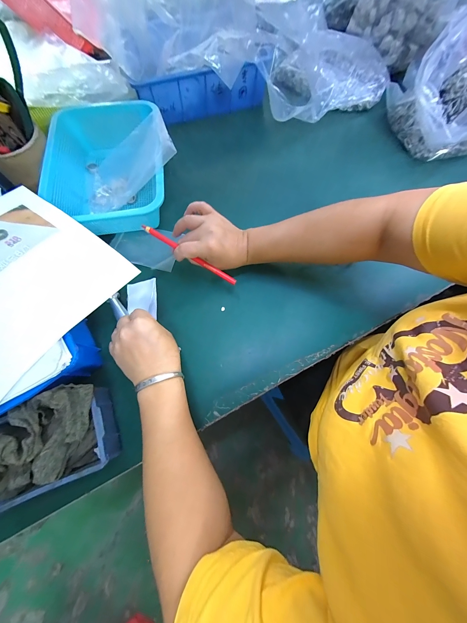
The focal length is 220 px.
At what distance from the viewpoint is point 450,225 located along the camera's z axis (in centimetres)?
20.1

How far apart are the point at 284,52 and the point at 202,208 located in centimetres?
45.8

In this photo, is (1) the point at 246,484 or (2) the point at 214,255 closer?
(2) the point at 214,255

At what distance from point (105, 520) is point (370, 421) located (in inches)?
45.36

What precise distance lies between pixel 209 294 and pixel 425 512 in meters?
0.321

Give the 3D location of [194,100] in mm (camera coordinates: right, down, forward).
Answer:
(-84, -460, 483)

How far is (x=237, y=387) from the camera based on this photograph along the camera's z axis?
0.323 m

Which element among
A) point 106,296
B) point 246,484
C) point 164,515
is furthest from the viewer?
point 246,484

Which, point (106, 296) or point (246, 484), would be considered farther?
point (246, 484)

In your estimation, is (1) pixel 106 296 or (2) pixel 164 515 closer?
(2) pixel 164 515

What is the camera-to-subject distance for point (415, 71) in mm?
463

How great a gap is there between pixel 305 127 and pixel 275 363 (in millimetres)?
492

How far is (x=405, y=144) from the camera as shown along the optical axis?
1.477 feet

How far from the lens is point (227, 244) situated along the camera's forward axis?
319mm

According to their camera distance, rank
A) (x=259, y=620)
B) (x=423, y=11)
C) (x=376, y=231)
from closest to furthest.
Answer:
1. (x=259, y=620)
2. (x=376, y=231)
3. (x=423, y=11)

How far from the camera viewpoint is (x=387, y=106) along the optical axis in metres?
0.501

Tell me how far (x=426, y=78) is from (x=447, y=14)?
0.151 metres

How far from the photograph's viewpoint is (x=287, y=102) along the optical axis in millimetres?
479

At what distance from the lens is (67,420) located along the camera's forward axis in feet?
0.854

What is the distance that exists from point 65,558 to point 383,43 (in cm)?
182.5

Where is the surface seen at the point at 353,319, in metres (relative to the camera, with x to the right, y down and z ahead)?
(0.193, 0.014, 0.358)

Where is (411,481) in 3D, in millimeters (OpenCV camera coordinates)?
(119, 114, 148)

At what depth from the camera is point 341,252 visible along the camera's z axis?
0.967 feet
